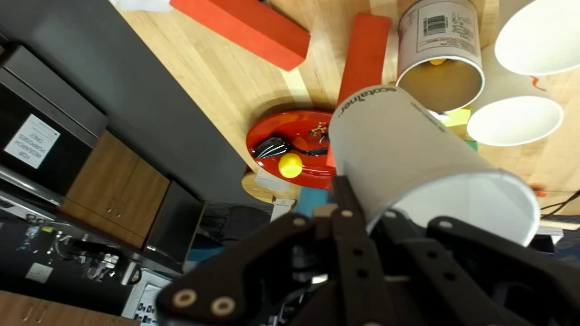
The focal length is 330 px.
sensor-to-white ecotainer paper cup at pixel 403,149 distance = 138 millimeters
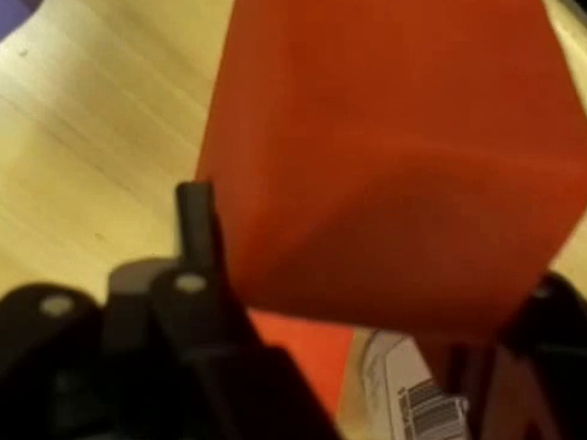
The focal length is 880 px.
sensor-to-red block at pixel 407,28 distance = 111 millimeters
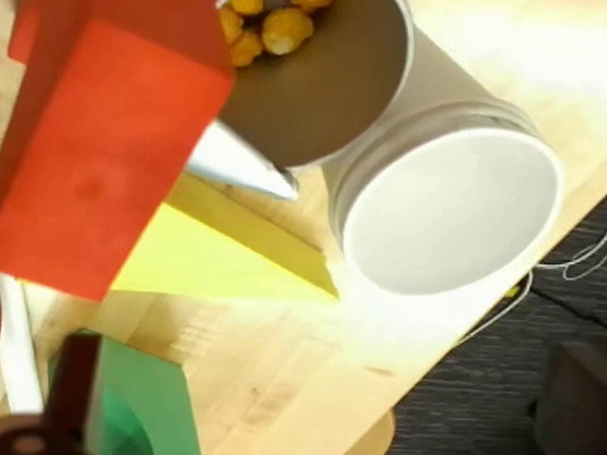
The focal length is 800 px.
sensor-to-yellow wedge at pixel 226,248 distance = 369 millimeters
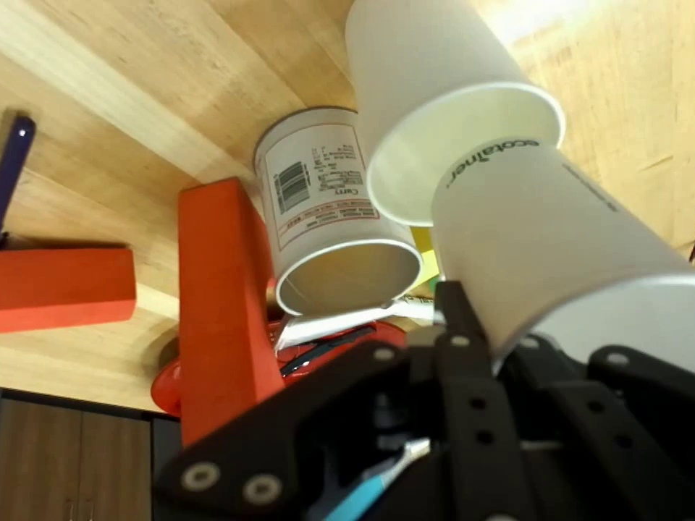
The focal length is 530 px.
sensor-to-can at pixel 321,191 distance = 250 millimeters
